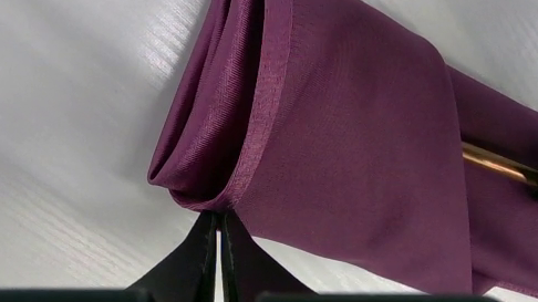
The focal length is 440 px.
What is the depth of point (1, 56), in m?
0.141
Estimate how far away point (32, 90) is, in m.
0.146
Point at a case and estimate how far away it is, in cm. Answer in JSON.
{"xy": [348, 120], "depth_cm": 14.6}
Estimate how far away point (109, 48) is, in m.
0.148
